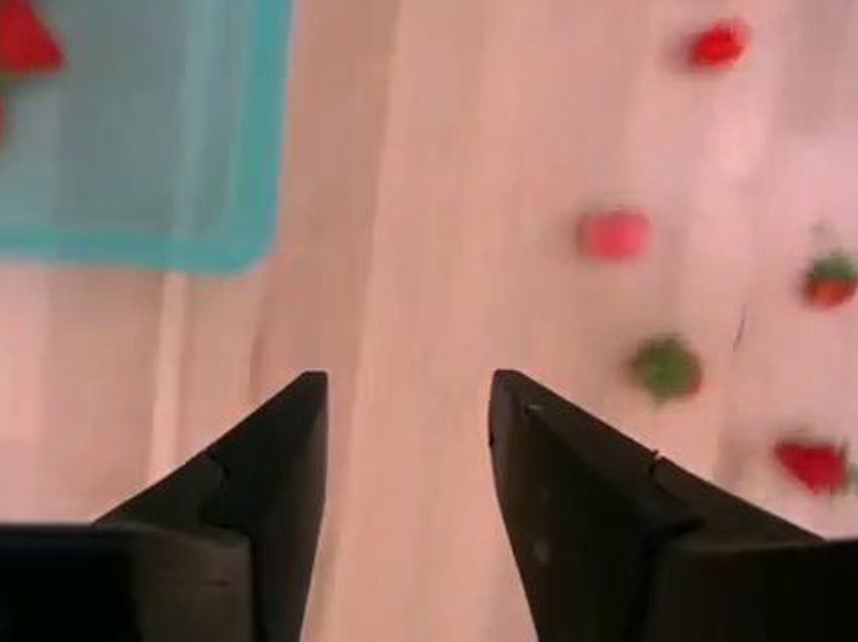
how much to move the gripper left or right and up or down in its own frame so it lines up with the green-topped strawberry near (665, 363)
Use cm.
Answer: 16.0 right and 10.5 down
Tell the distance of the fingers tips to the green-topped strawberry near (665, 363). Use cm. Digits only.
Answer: 29.3
